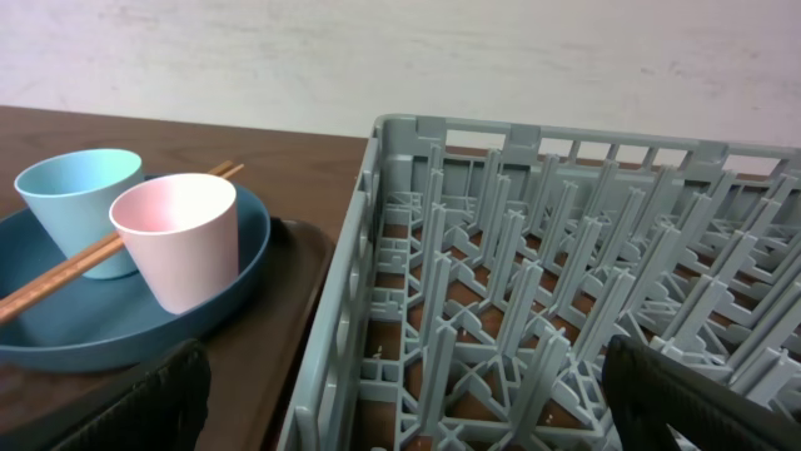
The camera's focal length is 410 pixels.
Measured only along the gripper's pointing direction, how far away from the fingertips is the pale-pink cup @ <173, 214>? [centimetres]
20.2 centimetres.

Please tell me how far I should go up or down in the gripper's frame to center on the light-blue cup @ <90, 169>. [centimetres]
Down: 2.2 centimetres.

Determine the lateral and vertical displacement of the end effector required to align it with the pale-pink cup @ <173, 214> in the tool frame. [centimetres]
Left: 16.7 centimetres; down: 4.7 centimetres.

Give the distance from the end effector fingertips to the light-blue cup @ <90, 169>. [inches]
13.3 inches.

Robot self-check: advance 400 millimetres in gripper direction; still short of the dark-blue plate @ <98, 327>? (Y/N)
N.

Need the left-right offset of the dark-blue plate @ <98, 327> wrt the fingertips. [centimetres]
Left: 20.9 centimetres.

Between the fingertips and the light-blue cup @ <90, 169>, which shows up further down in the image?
The fingertips.

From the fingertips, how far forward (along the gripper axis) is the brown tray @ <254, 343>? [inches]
5.9 inches.

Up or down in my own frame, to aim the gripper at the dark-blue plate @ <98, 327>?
Down.

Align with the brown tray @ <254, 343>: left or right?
Left.

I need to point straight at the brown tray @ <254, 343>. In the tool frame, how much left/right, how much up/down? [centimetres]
Left: 10.0 centimetres; down: 12.2 centimetres.

